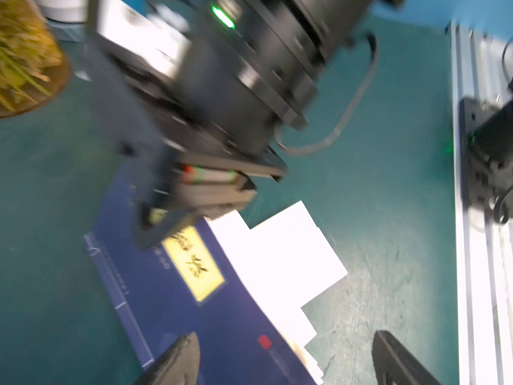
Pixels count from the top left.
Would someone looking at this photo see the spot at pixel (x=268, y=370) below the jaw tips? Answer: yes
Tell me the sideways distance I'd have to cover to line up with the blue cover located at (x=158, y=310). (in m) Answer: 0.097 meters left
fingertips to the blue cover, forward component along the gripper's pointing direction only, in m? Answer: 0.051 meters
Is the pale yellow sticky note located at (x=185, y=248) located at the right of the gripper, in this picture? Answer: no
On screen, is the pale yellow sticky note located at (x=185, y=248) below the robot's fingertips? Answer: no
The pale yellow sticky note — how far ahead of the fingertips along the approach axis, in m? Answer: 0.061 meters
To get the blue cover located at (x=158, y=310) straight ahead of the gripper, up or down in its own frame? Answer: down
